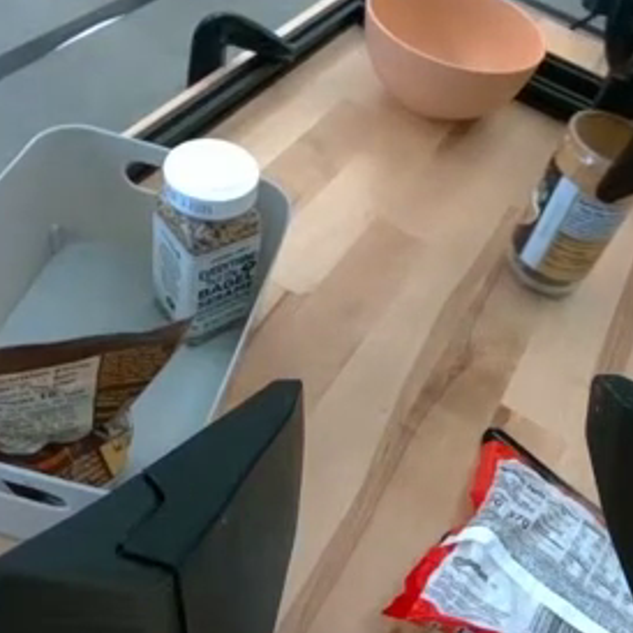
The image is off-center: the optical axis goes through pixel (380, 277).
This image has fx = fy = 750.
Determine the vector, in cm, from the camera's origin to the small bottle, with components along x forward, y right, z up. (35.6, -8.2, 2.2)
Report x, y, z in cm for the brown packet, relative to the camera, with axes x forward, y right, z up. (28.3, -12.0, -4.6)
